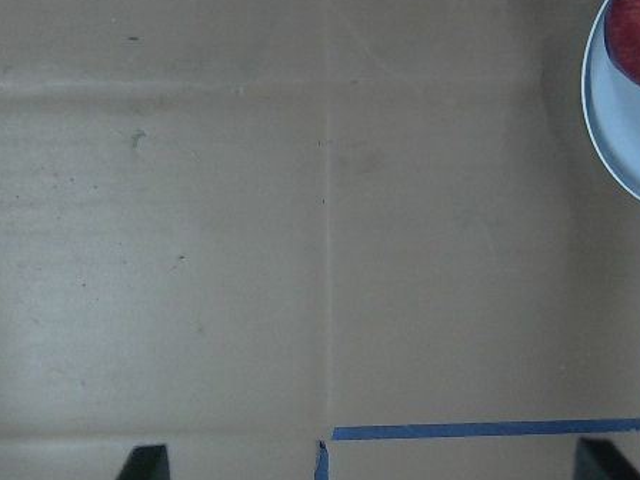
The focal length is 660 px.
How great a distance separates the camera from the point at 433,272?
446mm

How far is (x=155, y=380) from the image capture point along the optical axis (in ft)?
1.498

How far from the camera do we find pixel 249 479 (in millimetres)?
475

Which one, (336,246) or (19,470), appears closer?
(336,246)

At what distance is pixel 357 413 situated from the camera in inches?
18.36

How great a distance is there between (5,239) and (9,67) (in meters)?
0.110

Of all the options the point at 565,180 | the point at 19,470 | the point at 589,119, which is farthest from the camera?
the point at 19,470

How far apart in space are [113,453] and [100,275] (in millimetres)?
129

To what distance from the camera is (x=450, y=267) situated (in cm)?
44.6

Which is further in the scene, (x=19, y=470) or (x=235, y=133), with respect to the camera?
(x=19, y=470)

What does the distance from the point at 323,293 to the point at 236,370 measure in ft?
0.265

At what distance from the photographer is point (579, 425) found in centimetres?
47.4

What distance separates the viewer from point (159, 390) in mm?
458

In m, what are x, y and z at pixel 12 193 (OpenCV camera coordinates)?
(-0.199, -0.030, 0.426)

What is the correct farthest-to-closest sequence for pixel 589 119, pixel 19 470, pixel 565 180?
1. pixel 19 470
2. pixel 565 180
3. pixel 589 119

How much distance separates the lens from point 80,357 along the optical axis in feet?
1.482

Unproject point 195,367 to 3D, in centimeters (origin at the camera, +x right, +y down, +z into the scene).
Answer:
(-8.5, 8.7, 45.6)

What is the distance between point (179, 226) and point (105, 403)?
136mm

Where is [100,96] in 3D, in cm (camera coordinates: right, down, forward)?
(-13.8, -9.1, 41.4)

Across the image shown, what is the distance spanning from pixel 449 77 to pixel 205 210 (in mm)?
180

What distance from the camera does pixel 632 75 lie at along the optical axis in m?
0.383

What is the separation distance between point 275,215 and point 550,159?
185 mm

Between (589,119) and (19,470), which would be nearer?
(589,119)
